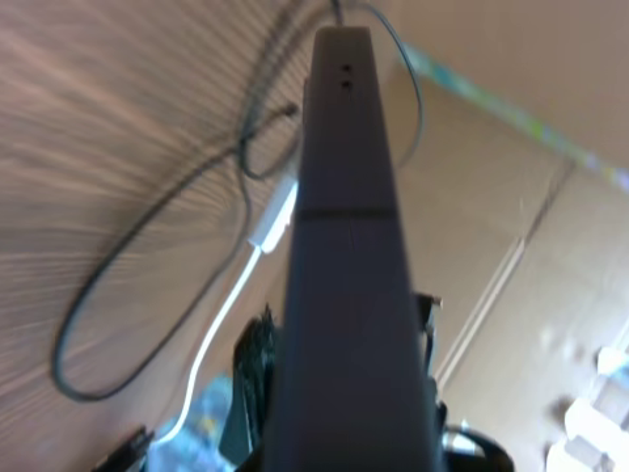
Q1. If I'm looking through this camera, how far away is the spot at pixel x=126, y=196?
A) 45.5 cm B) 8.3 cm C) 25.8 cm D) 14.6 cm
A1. C)

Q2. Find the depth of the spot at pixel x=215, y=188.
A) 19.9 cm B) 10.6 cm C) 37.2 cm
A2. C)

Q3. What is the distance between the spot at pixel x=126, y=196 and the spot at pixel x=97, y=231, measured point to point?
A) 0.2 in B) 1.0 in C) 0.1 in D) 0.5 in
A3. B)

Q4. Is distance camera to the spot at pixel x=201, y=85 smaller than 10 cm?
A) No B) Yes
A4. A)

